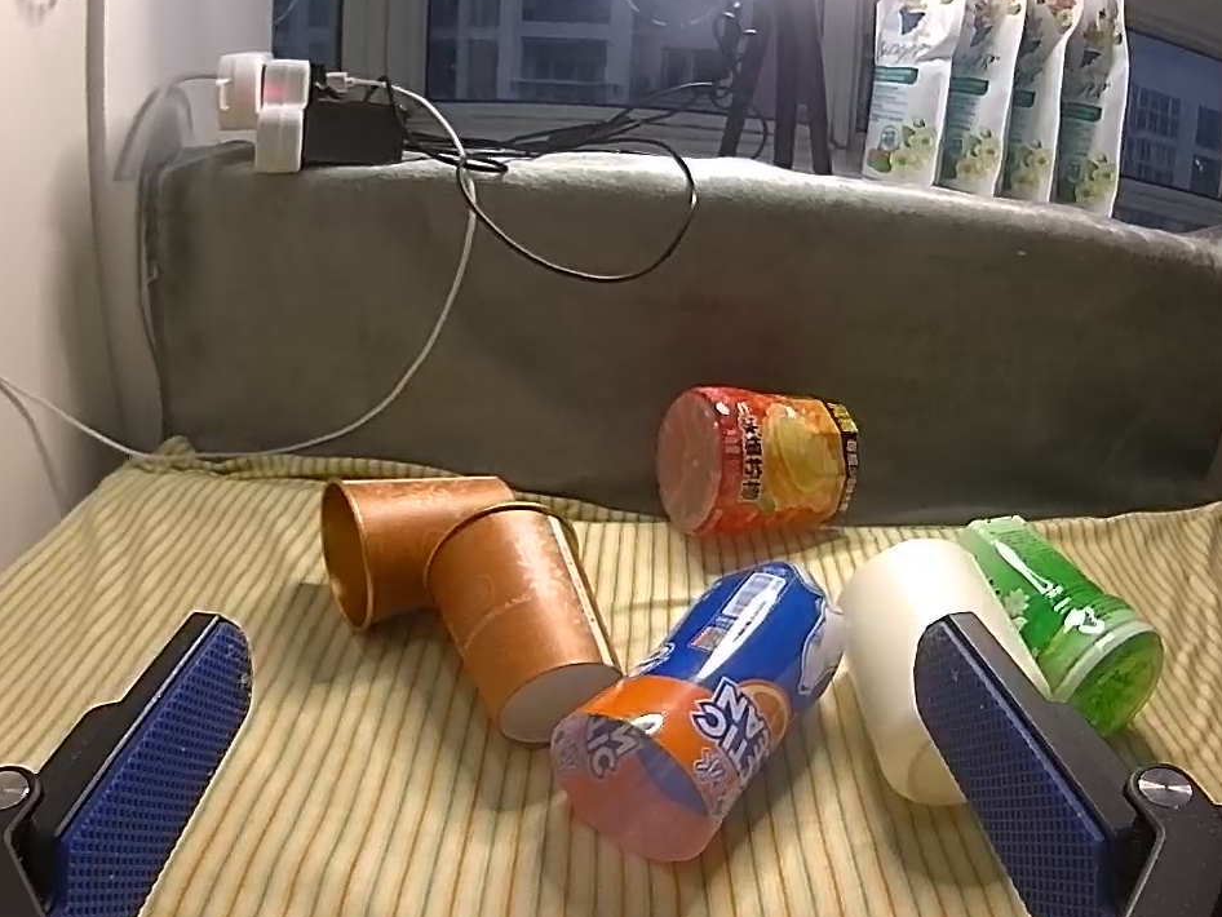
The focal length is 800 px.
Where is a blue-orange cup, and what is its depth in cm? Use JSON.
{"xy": [702, 712], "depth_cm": 23.6}
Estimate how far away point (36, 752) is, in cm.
24.3
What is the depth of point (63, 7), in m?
0.398
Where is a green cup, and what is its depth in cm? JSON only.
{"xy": [1061, 614], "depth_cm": 28.4}
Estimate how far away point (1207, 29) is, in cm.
102.2
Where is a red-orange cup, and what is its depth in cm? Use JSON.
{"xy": [756, 461], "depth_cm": 40.7}
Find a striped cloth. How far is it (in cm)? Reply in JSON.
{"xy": [366, 876], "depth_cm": 22.4}
